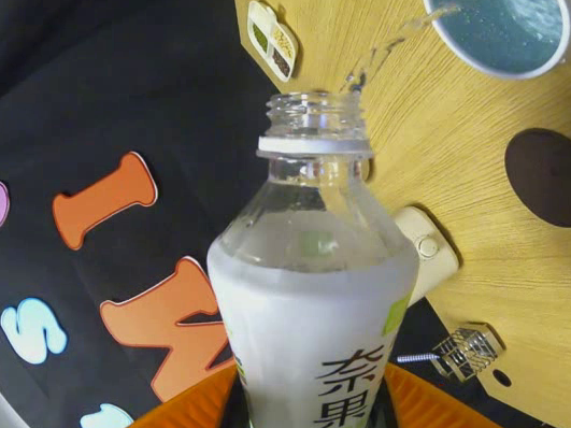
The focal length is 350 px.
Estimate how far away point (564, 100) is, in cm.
20.9
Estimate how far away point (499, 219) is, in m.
0.370
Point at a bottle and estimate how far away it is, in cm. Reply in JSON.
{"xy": [311, 302], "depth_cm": 7.9}
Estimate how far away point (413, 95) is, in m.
0.374
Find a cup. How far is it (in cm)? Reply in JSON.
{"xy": [511, 6], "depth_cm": 17.4}
